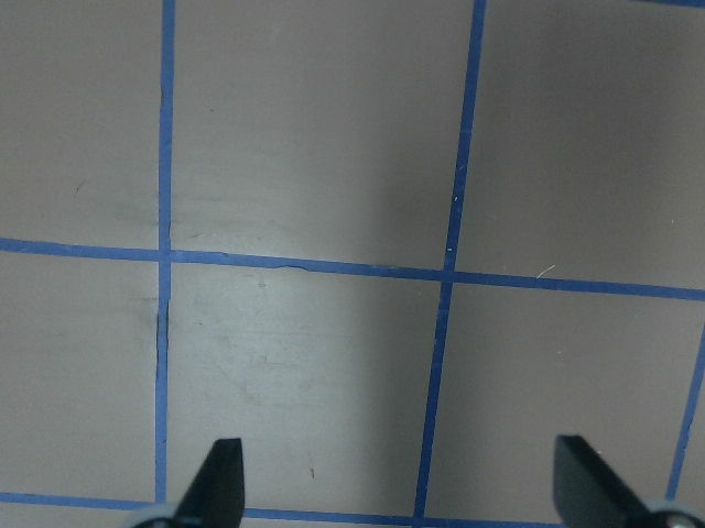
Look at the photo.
| estimated depth of the spot at x=304, y=67 | 0.405 m. |
| spatial distance the spot at x=464, y=407 to the spot at x=18, y=270 | 0.404 m. |
| the spot at x=243, y=266 distance from the spot at x=603, y=191 | 0.311 m. |
| distance the spot at x=74, y=194 to the spot at x=304, y=67 | 0.215 m. |
| the spot at x=18, y=270 distance from lens | 0.427 m. |
